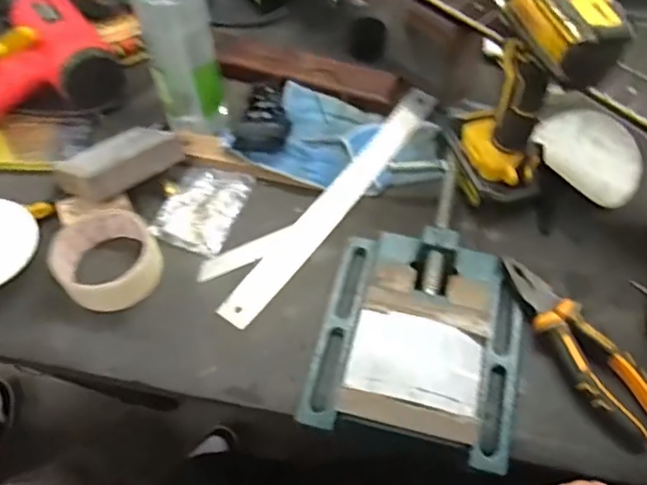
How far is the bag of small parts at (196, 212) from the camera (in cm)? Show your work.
Edges: (219, 169), (184, 250)
Physical size ≈ 8.6 cm
Size in the image = √((219 − 184)² + (250 − 169)²) = 88 px
Focal length ≈ 590 px
Depth = focal length × physical size ÷ size in the image = 590 × 8.6 ÷ 88 = 57.7 cm
